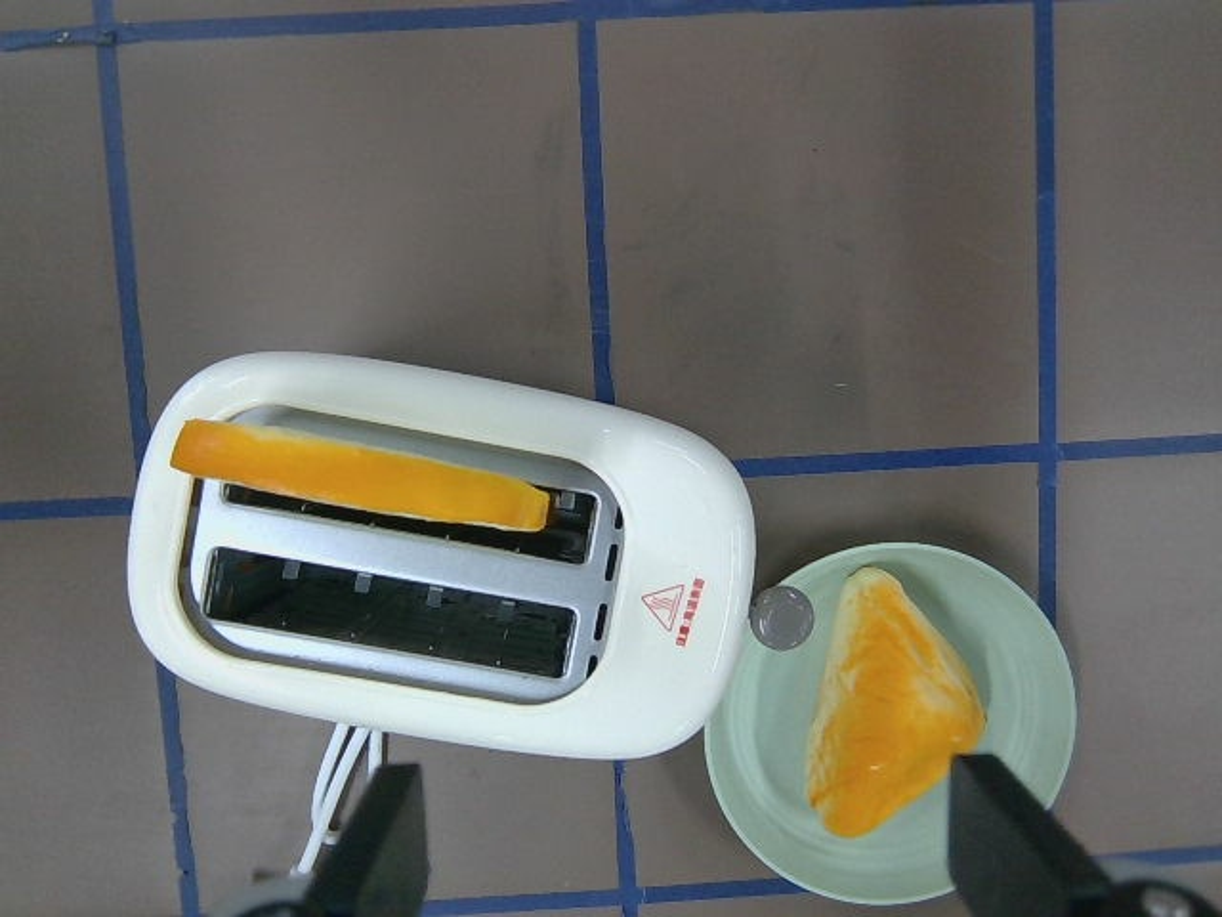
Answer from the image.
**Question:** Is the button narrow enough for gripper fingers that max out at 0.01 meters?
A: No
B: Yes
**Answer:** A

**Question:** In camera terms, the target is the button at x=779, y=621: what left/right, up/down and forward/back move should the toaster at x=669, y=499 make to get there?
A: right: 0.043 meters, down: 0.047 meters and forward: 0.022 meters
B: left: 0.043 meters, up: 0.047 meters and forward: 0.022 meters
C: right: 0.043 meters, up: 0.047 meters and forward: 0.022 meters
D: left: 0.043 meters, down: 0.047 meters and forward: 0.022 meters
**Answer:** A

